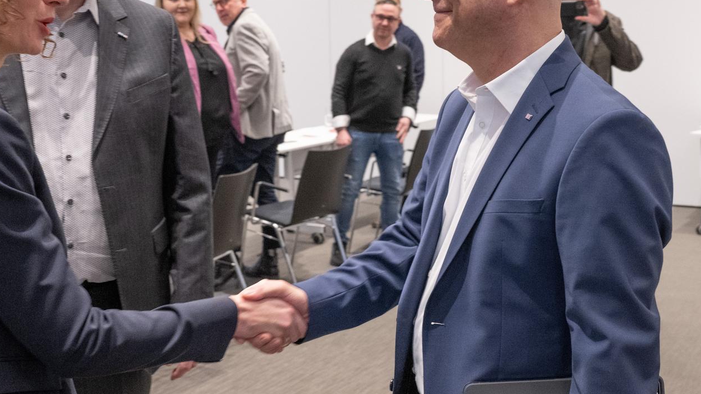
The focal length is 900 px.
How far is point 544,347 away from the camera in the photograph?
140cm

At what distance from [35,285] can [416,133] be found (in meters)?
7.79

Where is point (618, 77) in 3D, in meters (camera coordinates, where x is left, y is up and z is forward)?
(-2.37, 1.07, 8.22)

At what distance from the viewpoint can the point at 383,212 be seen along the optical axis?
21.3 feet

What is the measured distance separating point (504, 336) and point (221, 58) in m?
4.27

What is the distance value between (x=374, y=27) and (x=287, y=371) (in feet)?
9.36

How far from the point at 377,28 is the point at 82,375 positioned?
5.20m

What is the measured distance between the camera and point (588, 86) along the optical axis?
1.42 metres

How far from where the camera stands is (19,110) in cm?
181

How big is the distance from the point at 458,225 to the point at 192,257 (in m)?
0.78

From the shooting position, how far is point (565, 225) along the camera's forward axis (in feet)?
4.28

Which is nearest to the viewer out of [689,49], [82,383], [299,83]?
[82,383]

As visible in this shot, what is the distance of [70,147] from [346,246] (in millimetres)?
4707

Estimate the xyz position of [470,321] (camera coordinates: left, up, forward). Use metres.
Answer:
(-0.18, -0.19, 1.42)

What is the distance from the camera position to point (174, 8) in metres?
5.36

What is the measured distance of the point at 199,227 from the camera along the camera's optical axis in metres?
2.02

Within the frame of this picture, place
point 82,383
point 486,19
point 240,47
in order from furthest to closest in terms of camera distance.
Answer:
point 240,47 → point 82,383 → point 486,19

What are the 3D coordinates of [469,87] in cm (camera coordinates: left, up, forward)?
(-21, 19, 159)

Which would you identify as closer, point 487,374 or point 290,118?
point 487,374

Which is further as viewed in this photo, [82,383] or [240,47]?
[240,47]

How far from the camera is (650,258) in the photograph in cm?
131

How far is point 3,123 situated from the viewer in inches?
44.7

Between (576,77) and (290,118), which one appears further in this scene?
(290,118)
